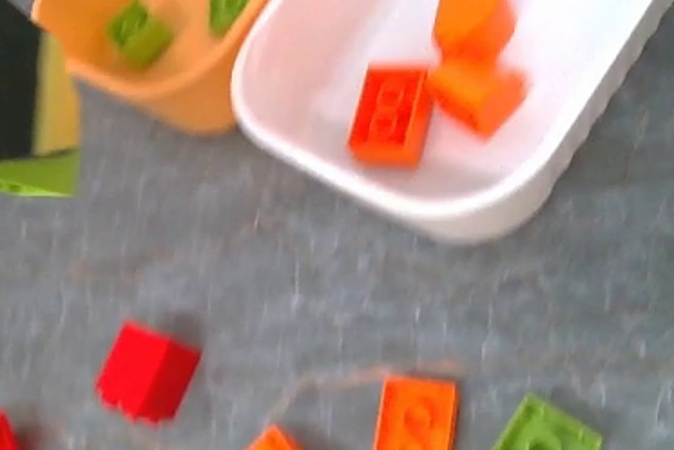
which direction does the red lego at (147,372) have to move sideways to be centered in the pic?
A. left
B. right
-> B. right
Fingers open to 6.8 cm. Is the red lego at (147,372) narrow enough for them?
A. No
B. Yes
-> B. Yes
